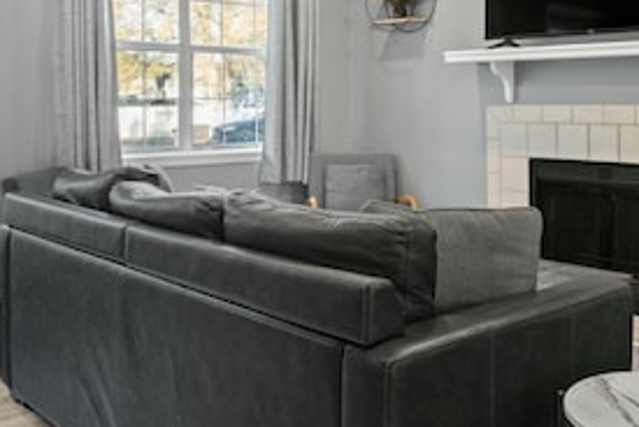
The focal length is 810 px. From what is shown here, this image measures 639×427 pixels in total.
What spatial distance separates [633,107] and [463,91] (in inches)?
48.7

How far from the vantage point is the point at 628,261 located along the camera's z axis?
4.32 m

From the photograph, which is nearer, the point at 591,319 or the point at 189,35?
the point at 591,319

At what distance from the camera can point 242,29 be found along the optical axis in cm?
540

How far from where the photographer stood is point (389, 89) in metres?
5.64

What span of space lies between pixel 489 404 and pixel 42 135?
3.48 m

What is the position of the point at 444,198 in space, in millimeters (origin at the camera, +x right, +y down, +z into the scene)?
(843, -106, 5341)

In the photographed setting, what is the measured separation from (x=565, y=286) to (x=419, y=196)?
11.6 ft

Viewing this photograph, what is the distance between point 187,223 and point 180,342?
0.31 metres

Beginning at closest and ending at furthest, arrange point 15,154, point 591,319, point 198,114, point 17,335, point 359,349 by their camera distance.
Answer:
point 359,349 < point 591,319 < point 17,335 < point 15,154 < point 198,114

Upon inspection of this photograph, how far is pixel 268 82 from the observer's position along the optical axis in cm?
546

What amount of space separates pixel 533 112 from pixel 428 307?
311 cm

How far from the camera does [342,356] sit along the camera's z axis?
166 centimetres

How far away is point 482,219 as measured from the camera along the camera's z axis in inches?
76.0

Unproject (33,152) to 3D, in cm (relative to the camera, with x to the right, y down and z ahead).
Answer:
(-154, -35, 455)

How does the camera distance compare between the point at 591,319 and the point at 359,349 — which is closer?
the point at 359,349

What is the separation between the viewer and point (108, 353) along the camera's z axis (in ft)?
8.26

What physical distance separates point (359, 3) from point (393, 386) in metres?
4.58

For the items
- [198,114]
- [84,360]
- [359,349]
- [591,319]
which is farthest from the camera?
[198,114]

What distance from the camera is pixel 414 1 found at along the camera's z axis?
5361 millimetres

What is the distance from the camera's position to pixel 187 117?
17.1 feet

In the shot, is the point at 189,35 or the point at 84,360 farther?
the point at 189,35

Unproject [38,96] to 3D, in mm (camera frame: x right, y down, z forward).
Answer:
(-1518, -653, 4512)
